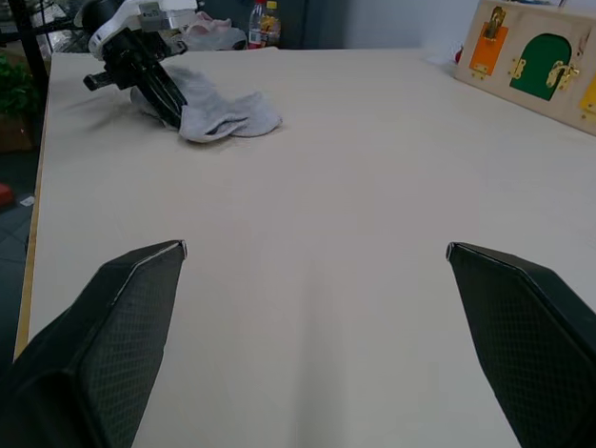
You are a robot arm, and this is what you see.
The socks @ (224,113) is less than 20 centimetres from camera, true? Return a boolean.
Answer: False
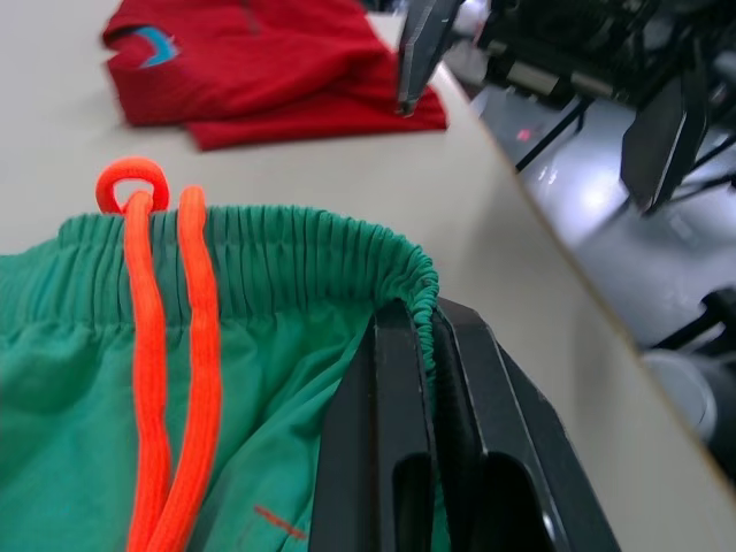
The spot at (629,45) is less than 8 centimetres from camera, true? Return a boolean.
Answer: False
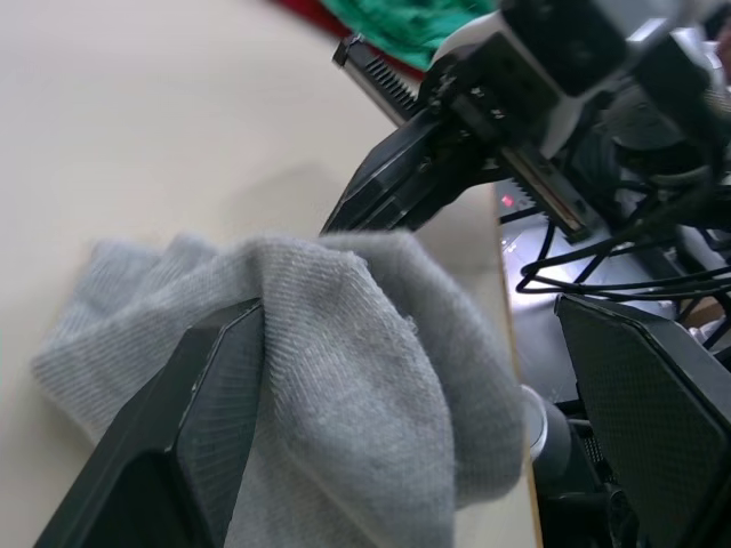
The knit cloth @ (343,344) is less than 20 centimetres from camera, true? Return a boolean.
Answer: True
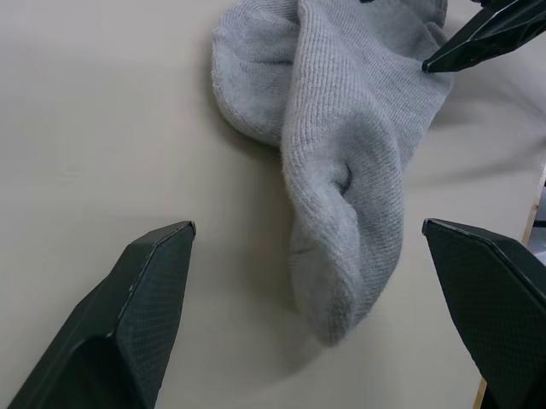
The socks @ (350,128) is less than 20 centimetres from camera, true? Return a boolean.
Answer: True
